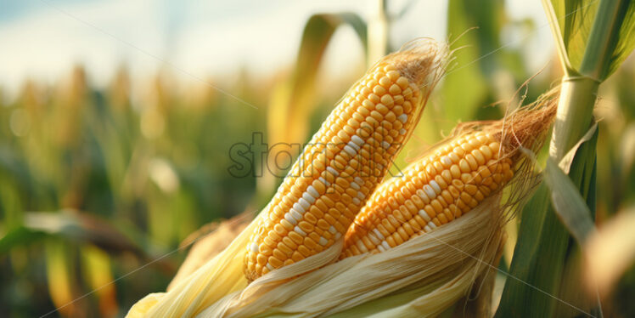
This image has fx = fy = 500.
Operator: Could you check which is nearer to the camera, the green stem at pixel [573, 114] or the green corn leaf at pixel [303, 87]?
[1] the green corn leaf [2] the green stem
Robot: 2
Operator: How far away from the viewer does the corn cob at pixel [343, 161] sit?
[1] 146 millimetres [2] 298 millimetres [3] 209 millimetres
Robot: 2
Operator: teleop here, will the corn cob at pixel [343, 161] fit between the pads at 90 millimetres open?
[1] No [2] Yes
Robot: 2
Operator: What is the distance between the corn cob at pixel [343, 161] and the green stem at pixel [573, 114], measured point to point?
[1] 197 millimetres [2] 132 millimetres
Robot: 2
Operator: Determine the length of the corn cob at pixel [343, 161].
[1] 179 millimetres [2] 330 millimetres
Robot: 1
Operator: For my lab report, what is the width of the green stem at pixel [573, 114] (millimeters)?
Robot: 20 millimetres.
